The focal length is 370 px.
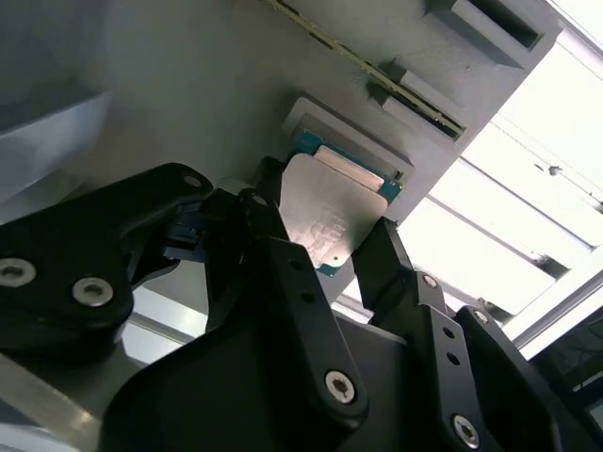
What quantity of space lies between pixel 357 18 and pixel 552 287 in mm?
180

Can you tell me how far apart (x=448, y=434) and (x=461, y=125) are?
107mm

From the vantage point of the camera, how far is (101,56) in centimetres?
14.7

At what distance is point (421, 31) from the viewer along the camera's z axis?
14.1 centimetres

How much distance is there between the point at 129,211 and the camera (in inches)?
3.28

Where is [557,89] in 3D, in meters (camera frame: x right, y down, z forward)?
(0.110, -0.057, 0.157)

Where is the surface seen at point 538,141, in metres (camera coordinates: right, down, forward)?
(0.109, -0.038, 0.169)

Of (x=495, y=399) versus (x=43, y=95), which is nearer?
(x=495, y=399)

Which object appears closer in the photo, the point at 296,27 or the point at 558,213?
the point at 296,27

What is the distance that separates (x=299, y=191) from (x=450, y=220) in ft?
0.30

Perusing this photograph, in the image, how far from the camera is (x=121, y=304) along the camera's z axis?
0.205 feet

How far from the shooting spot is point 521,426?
8.5cm

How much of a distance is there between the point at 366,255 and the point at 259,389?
9.1 centimetres

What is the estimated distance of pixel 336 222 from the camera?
14.7 centimetres

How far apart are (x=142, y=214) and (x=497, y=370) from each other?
0.319ft

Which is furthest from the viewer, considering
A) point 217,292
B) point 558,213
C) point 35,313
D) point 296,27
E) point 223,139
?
point 558,213

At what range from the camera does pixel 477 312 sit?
4.38 inches

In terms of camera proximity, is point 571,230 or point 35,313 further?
point 571,230

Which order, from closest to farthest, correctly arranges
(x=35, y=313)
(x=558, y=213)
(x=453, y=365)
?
(x=35, y=313)
(x=453, y=365)
(x=558, y=213)

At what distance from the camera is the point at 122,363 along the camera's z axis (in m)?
0.06

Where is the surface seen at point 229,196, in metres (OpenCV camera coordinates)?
(-0.022, -0.009, 0.117)

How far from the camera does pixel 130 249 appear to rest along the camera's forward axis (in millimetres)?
84

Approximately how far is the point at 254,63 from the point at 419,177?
87mm
